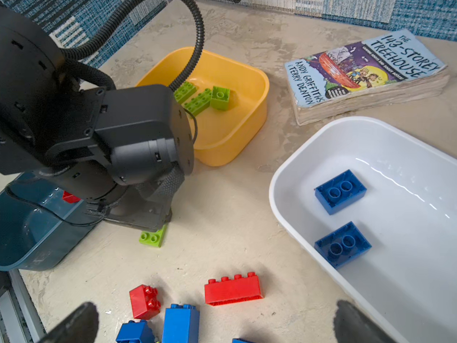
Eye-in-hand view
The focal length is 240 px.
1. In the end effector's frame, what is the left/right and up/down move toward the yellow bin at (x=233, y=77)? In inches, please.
1.1 in to the right; 1.9 in up
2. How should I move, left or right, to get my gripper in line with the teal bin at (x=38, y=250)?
left
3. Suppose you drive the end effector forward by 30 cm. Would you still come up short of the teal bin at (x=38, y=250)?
nope
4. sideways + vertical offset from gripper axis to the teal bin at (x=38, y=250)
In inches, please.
10.2 in to the left; 5.9 in down
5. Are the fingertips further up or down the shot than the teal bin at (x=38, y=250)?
down
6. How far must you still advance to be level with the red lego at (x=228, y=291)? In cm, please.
13.9 cm
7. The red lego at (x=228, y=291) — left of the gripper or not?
nope
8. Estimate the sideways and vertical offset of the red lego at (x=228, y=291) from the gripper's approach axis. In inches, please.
0.5 in to the right; 5.7 in down
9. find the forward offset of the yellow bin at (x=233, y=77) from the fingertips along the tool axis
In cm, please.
41.2 cm
